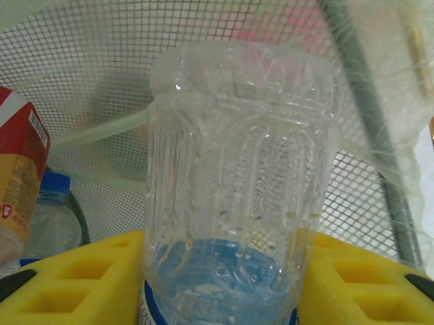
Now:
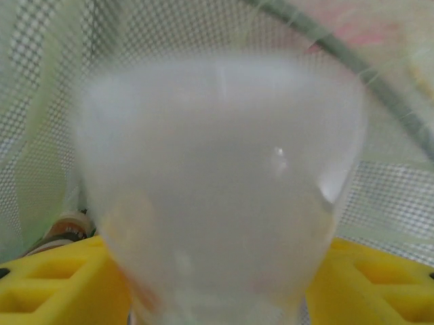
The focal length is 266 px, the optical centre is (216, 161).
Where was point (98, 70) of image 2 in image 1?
out of view
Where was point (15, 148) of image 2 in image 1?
out of view
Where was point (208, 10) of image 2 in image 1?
out of view
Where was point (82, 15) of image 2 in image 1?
out of view
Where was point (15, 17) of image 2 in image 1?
out of view
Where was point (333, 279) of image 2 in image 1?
on the gripper
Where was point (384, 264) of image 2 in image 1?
on the gripper
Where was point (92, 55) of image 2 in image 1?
out of view
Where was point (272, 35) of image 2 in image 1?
out of view
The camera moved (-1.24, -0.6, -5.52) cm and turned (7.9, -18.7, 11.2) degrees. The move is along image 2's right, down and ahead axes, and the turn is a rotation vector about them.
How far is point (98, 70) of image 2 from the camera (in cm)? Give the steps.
Same point in image 1: out of view, so can't triangulate
Depth by eye ≈ 13.0 cm
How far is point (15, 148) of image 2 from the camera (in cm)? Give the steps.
Same point in image 1: out of view, so can't triangulate
Depth by eye ≈ 12.1 cm
